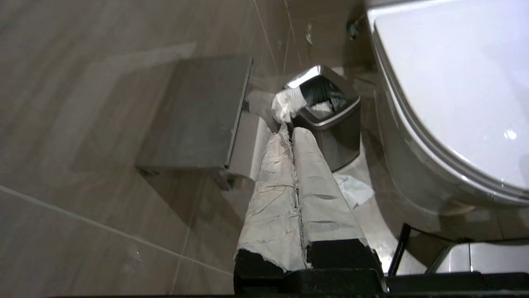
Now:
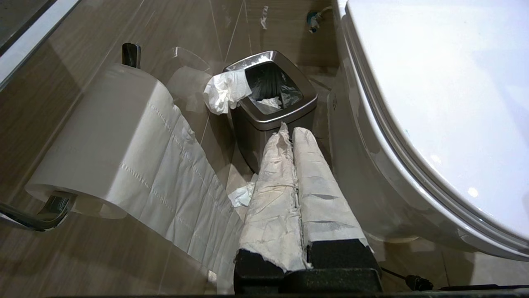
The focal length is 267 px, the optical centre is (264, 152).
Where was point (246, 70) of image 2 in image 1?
[300, 86]
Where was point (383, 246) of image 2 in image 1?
[437, 218]
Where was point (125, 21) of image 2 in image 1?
[228, 80]
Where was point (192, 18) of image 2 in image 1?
[259, 59]
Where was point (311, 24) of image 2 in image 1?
[351, 32]
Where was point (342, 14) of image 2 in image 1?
[372, 29]
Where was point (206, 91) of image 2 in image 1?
[272, 107]
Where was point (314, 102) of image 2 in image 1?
[358, 103]
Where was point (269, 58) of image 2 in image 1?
[318, 72]
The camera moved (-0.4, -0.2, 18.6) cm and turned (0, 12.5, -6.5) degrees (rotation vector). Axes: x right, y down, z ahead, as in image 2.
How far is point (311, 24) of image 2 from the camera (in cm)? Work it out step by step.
In image 1: (351, 32)
Lens distortion: small
With the camera's turn undone = (351, 32) rotated by (0, -12.5, 6.5) degrees = (302, 45)
Disparity in y = 45 - 24 = 21 px
Pixels from centre = 45 - 152 = -107 px
Depth = (focal length × move down - pixels from centre × move ahead) / disparity = (267 × (-0.2) - (-107) × 18.6) / 21 = (-53.4 - (-1990.2)) / 21 = 1936.8 / 21 = 92.2 cm
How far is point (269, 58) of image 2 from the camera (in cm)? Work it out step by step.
In image 1: (318, 72)
Lens distortion: small
With the camera's turn undone = (318, 72) rotated by (0, -12.5, 6.5) degrees = (268, 77)
Disparity in y = 77 - 58 = 19 px
Pixels from centre = 77 - 152 = -75 px
Depth = (focal length × move down - pixels from centre × move ahead) / disparity = (267 × (-0.2) - (-75) × 18.6) / 19 = (-53.4 - (-1395)) / 19 = 1341.6 / 19 = 70.6 cm
